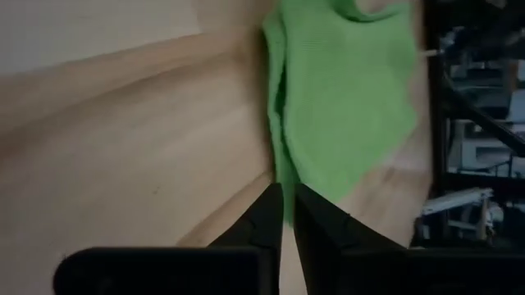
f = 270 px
Which way is the green towel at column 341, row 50 from the fingertips, left or right, and how far?
Answer: right 6.0 centimeters
After going 8 centimeters forward, am I still short of the green towel? Reply YES or NO.
Answer: YES
For alignment with the green towel, how much vertical motion in the tool frame does the gripper need?
Answer: up 5.9 centimeters
